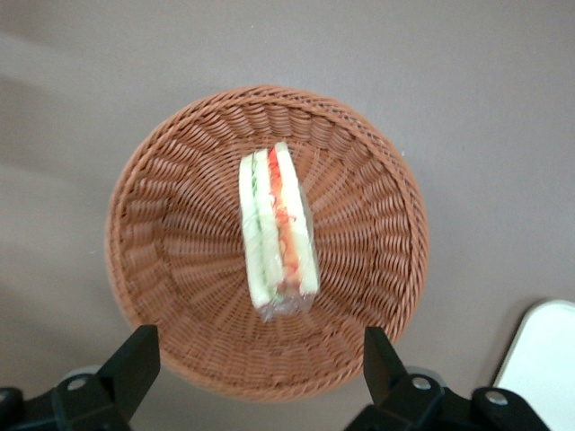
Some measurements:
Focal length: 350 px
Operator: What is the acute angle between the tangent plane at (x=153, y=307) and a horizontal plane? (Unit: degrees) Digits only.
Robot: 55
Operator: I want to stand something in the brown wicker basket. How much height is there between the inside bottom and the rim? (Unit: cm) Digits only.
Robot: 4.4
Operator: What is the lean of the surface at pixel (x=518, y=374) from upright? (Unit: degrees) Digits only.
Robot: 89
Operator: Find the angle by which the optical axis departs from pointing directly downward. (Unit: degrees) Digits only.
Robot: 8
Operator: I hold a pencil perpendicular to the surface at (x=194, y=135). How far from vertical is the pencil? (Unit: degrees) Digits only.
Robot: 62
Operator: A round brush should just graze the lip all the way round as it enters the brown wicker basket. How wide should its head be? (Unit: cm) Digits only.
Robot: 27.5
